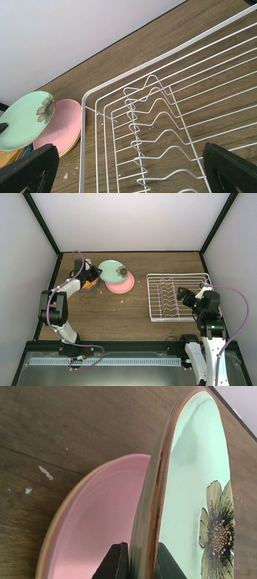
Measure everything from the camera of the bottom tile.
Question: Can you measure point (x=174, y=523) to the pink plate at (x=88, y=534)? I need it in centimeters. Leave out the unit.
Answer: 8.2

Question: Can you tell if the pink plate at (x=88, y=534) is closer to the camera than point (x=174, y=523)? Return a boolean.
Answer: False

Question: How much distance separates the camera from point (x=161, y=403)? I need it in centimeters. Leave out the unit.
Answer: 33.0

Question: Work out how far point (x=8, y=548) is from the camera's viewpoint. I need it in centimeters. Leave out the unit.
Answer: 18.5

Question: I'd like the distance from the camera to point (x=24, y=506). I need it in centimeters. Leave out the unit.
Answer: 19.4

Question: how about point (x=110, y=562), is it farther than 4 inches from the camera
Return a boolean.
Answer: False

